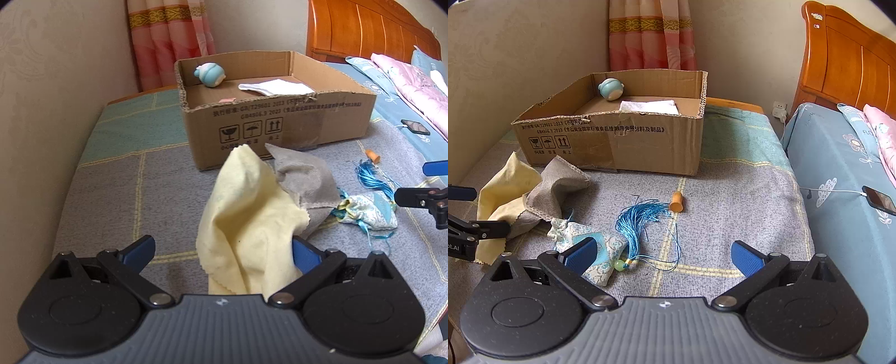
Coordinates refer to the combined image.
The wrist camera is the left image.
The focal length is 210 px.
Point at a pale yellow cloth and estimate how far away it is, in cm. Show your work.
Location: (246, 213)
Edge pixels: (202, 215), (302, 231)
Span in pixels = √((302 − 202)² + (231 − 215)²) = 101 px
Real span ≈ 7.3 cm
Depth = focal length × real span / span in pixels = 210 × 7.3 / 101 = 15.2 cm
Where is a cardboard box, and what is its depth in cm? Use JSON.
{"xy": [280, 123], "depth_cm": 20.6}
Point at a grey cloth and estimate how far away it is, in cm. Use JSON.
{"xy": [305, 179], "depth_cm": 17.3}
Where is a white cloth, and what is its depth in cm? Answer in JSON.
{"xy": [277, 87], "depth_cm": 33.2}
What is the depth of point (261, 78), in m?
0.39
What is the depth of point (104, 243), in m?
0.18
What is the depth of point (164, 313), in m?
0.05
